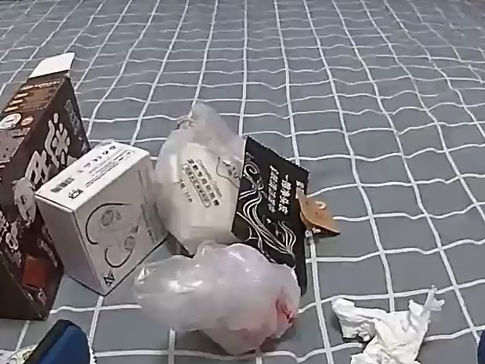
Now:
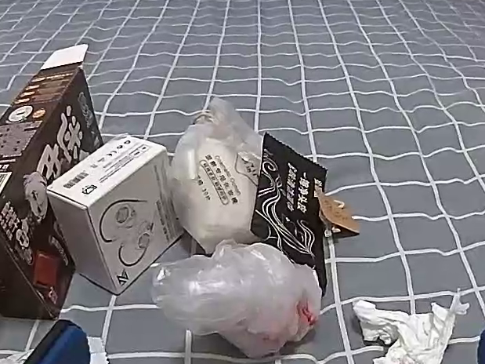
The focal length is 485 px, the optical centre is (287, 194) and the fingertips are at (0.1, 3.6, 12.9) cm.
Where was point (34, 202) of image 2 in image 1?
[22, 207]
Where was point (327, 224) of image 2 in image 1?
[308, 225]
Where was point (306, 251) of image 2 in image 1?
[287, 251]
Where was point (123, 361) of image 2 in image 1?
[109, 359]
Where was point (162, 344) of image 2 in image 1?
[147, 343]
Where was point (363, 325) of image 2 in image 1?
[342, 322]
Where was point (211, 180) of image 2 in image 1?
[192, 184]
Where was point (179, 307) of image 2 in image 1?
[159, 306]
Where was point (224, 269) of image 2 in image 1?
[203, 268]
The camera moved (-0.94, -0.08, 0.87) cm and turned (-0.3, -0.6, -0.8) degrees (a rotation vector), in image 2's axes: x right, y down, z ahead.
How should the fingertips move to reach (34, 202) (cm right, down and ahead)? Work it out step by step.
Match in image 1: (22, 207)
Lens distortion: too large to triangulate
Depth by eye: about 24.6 cm
Right of the camera: about -14.2 cm
Down from the camera: about 0.4 cm
Offset = (right, down, depth) - fingertips = (-14.2, 0.4, 24.6) - (0.1, 3.6, 12.9) = (-14.3, -3.2, 11.7) cm
If I closed now, would that point be between the fingertips? no
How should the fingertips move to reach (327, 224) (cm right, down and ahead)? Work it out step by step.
Match in image 1: (308, 225)
Lens distortion: small
Without the rotation = (308, 225) rotated by (0.3, 0.6, 0.8) degrees = (313, 223)
Disparity in x = 313 - 327 = -14 px
Pixels from centre = 313 - 287 = 26 px
Depth = (focal length * move right - pixels from centre * move ahead) / disparity = (485 * (-0.94) - 26 * 0.87) / (-14) = (-455.9 - 22.62) / (-14) = -478.52 / (-14) = 34.2 cm
Right of the camera = (x - centre x) * depth / focal length = (327 - 287) * 34.2 / 485 = 2.8 cm
Down from the camera = (y - centre y) * depth / focal length = (224 - 194) * 34.2 / 485 = 2.1 cm
Offset = (right, down, depth) - fingertips = (2.8, 2.1, 34.2) - (0.1, 3.6, 12.9) = (2.7, -1.5, 21.3) cm
If I closed now, would that point be between the fingertips? no
